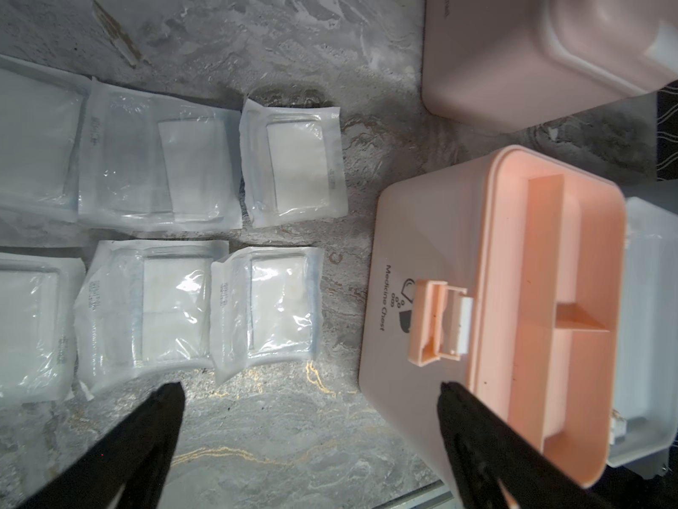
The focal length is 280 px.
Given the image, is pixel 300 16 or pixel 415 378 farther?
pixel 300 16

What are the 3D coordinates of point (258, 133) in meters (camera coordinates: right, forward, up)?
(-0.070, 0.236, 0.098)

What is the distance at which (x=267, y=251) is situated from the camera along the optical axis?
25.1 centimetres

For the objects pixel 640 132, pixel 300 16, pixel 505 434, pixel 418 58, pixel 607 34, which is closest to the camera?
pixel 505 434

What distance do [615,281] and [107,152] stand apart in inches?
15.90

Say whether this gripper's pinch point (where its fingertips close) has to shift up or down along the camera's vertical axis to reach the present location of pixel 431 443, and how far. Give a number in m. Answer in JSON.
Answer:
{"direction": "down", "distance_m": 0.076}

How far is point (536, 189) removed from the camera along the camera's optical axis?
23.1cm

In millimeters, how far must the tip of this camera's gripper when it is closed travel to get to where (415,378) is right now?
147

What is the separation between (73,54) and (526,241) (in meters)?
0.36

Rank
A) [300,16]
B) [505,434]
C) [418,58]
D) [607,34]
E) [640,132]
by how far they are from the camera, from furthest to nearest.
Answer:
[640,132] → [418,58] → [300,16] → [607,34] → [505,434]

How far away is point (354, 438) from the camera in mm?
299

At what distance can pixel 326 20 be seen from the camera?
265mm

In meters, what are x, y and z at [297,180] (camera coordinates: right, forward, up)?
(-0.038, 0.251, 0.063)

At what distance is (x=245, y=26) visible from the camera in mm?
233

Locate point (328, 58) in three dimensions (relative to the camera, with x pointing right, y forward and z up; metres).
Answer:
(-0.011, 0.268, 0.177)

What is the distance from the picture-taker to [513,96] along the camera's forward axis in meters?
0.27

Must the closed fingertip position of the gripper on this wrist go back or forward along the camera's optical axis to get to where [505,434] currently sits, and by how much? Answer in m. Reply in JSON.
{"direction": "back", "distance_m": 0.018}

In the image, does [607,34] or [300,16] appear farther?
[300,16]

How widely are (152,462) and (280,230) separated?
7.60 inches

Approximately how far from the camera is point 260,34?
9.38 inches

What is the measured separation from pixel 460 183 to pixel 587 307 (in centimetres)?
16.5

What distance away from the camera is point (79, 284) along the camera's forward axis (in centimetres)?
18.9

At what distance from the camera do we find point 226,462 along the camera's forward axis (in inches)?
9.58

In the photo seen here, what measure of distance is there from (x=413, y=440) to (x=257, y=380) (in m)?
0.13

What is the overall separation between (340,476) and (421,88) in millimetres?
390

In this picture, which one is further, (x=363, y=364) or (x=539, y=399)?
(x=363, y=364)

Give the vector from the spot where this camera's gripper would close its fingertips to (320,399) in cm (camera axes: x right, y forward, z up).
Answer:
(-1.1, 18.3, -8.4)
